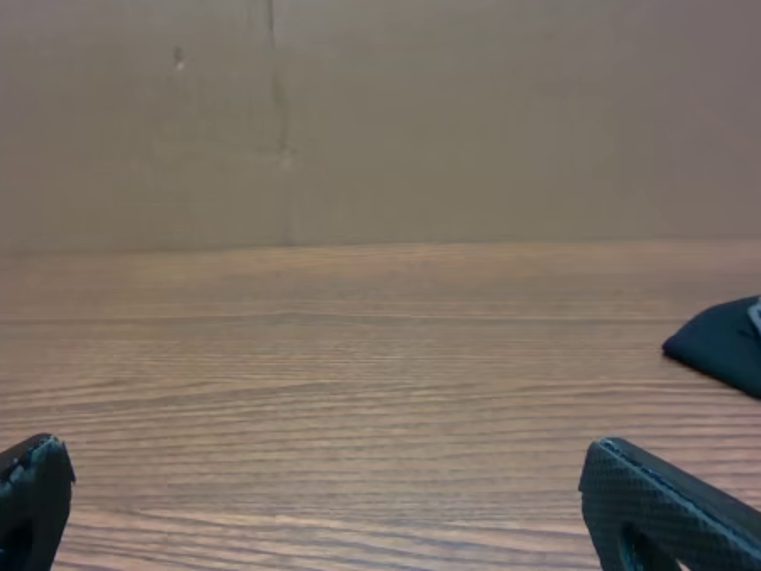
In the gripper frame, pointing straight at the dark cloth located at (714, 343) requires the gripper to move down.
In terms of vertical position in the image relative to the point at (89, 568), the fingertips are further up.
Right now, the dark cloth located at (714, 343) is 427mm from the gripper tips.
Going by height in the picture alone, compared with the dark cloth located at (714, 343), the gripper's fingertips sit lower.
